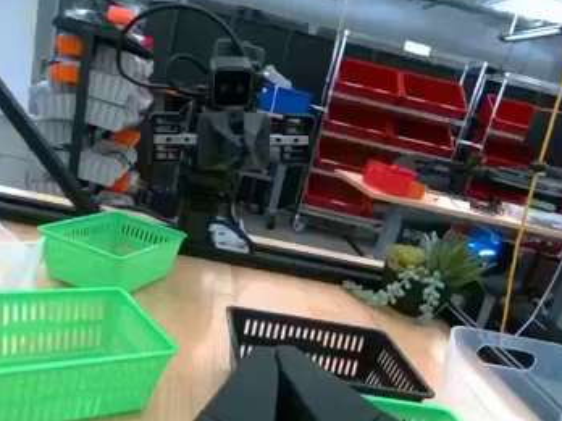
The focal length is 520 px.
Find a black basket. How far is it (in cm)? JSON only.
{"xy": [352, 352], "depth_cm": 48.7}
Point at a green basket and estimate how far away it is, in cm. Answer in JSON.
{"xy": [73, 337], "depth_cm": 43.3}
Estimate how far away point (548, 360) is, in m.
0.473
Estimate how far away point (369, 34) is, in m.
4.286
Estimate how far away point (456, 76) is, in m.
4.257
